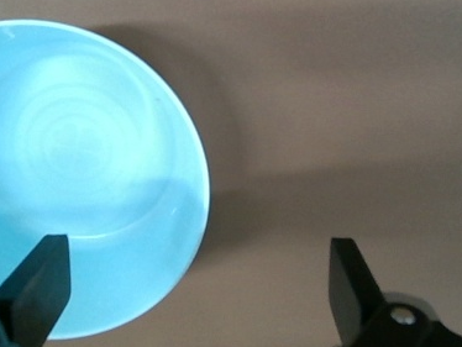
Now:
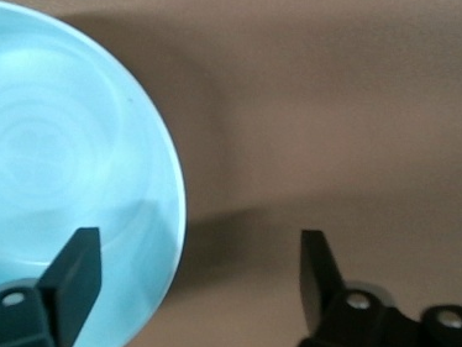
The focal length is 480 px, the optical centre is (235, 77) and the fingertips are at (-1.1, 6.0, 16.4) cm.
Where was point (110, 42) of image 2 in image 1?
[139, 47]
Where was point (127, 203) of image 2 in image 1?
[155, 183]
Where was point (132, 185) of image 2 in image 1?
[160, 169]
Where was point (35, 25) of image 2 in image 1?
[72, 36]
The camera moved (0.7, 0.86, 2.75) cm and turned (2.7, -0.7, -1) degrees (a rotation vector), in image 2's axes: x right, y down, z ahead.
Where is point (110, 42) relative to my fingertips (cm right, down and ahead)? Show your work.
Match in image 1: (139, 47)
Lens distortion: small
With the camera's turn undone = (139, 47) rotated by (-2.7, 0.7, 1) degrees = (146, 68)
Disparity in x = 146 - 110 = 36 px
Pixels from centre = 146 - 235 = -89 px
Depth = (focal length × move right - pixels from centre × move ahead) / disparity = (480 × 0.7 - (-89) × 2.75) / 36 = (336 - (-244.75)) / 36 = 580.75 / 36 = 16.1 cm
Right of the camera = (x - centre x) × depth / focal length = (110 - 235) × 16.1 / 480 = -4.2 cm
Down from the camera = (y - centre y) × depth / focal length = (42 - 77) × 16.1 / 480 = -1.2 cm
Offset = (right, down, depth) - fingertips = (-4.2, -1.2, 16.1) - (-1.1, 6.0, 16.4) = (-3.1, -7.2, -0.3) cm
Would the fingertips close on that exact spot? no
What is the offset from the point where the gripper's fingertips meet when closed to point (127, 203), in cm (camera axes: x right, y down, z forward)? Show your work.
Match in image 1: (155, 183)
Lens distortion: small
With the camera's turn undone = (155, 183) rotated by (-2.7, 0.7, 1) degrees = (158, 205)
Disparity in x = 158 - 127 = 31 px
Pixels from centre = 158 - 235 = -77 px
Depth = (focal length × move right - pixels from centre × move ahead) / disparity = (480 × 0.7 - (-77) × 2.75) / 31 = (336 - (-211.75)) / 31 = 547.75 / 31 = 17.7 cm
Right of the camera = (x - centre x) × depth / focal length = (127 - 235) × 17.7 / 480 = -4.0 cm
Down from the camera = (y - centre y) × depth / focal length = (203 - 77) × 17.7 / 480 = 4.6 cm
Offset = (right, down, depth) - fingertips = (-4.0, 4.6, 17.7) - (-1.1, 6.0, 16.4) = (-2.9, -1.4, 1.3) cm
Would the fingertips close on that exact spot? maybe
